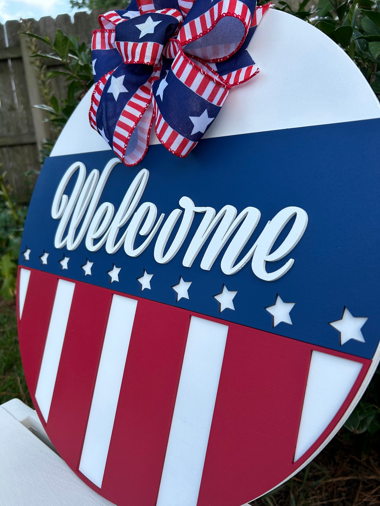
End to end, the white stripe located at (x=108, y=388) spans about 21.0 cm.
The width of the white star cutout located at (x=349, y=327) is 2.8 cm.
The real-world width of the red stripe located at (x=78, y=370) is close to 4.5 cm.
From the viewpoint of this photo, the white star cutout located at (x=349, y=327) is 41.0 cm away.
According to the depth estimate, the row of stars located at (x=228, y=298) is 47.9 cm from the camera.
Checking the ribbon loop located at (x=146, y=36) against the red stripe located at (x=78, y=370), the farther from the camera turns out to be the red stripe.
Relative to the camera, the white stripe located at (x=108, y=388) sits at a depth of 55.7 cm.
